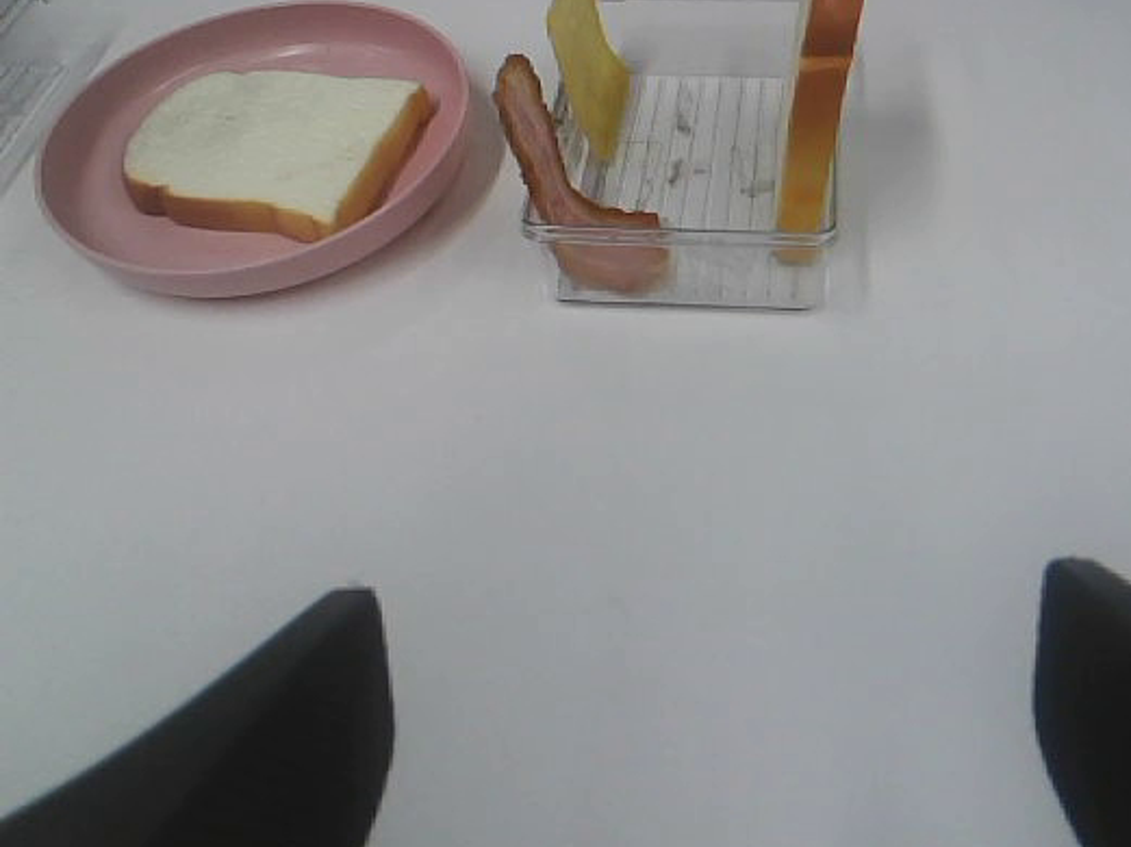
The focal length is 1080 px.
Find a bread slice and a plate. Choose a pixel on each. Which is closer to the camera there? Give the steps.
Bread slice: pixel (291, 155), depth ≈ 51.7 cm
Plate: pixel (344, 38), depth ≈ 60.0 cm
Depths: 51.7 < 60.0
Closer: bread slice
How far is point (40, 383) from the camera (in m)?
0.47
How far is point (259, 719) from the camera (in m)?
0.09
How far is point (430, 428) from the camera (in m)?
0.44
